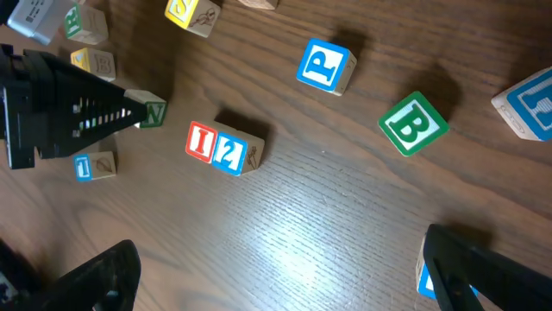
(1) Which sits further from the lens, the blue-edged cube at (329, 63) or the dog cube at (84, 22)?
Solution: My answer is the dog cube.
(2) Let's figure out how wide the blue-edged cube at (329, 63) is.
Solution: 0.04 meters wide.
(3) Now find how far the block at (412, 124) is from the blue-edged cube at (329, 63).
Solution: Roughly 0.07 meters.
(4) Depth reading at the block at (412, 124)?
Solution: 0.17 meters, roughly.
